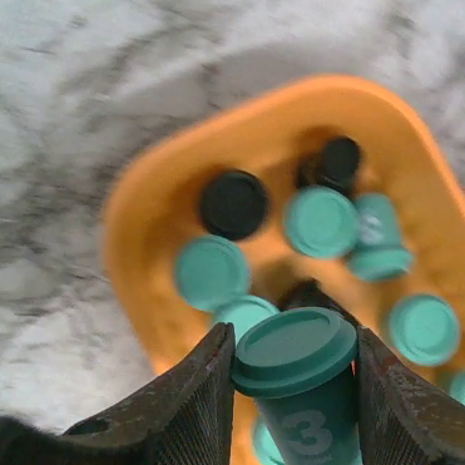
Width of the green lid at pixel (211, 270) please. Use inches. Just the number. 1.3
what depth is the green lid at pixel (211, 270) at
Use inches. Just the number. 9.2
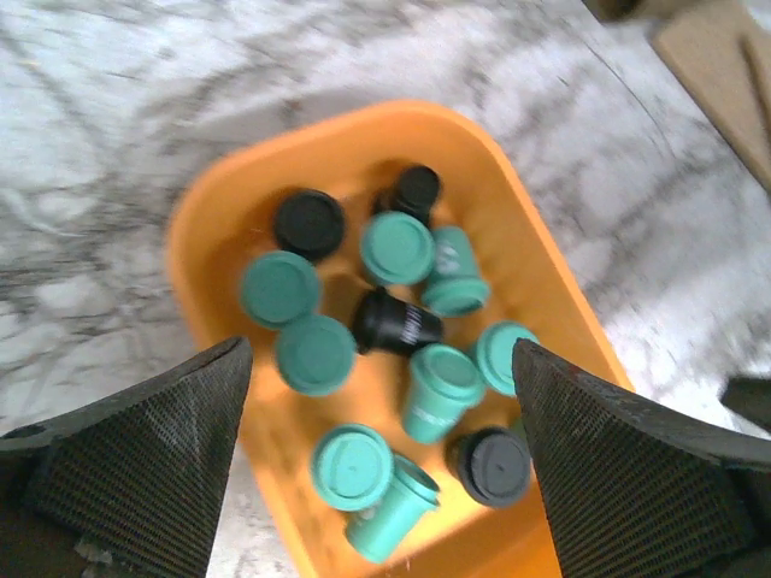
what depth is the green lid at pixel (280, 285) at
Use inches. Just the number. 8.4
